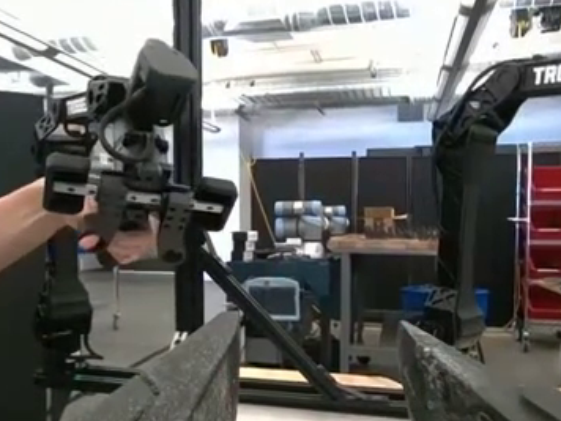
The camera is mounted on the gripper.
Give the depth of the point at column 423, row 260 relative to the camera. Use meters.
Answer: about 3.580 m
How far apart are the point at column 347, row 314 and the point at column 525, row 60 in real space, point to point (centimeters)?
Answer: about 226.4 cm
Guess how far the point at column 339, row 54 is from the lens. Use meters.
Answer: about 4.720 m
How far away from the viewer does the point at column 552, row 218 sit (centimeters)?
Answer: about 381.0 cm
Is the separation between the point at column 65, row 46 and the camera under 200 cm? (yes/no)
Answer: no
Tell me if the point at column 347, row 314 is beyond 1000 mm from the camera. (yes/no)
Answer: yes
